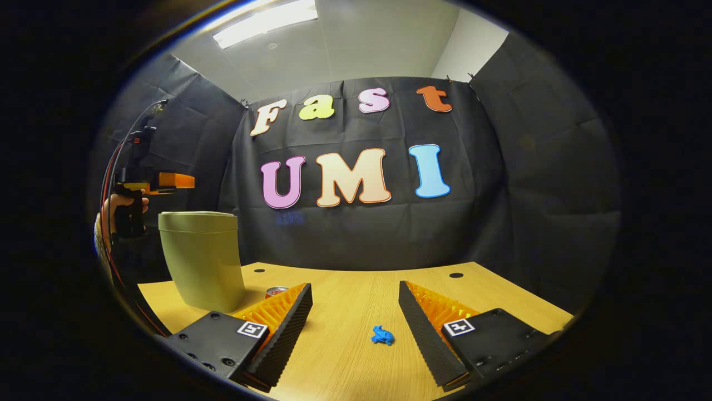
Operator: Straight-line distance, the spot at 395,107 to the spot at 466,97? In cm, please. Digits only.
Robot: 47.0
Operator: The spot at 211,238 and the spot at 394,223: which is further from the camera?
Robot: spot at 394,223
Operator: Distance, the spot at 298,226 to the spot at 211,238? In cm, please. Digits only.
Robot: 53.3
